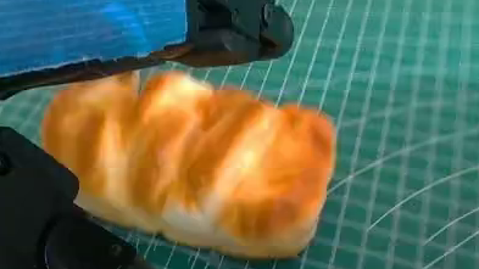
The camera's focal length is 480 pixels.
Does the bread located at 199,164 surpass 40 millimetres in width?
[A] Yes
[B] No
A
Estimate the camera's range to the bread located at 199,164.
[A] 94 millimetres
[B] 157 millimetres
B
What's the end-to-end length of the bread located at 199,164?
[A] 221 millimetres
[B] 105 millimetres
B
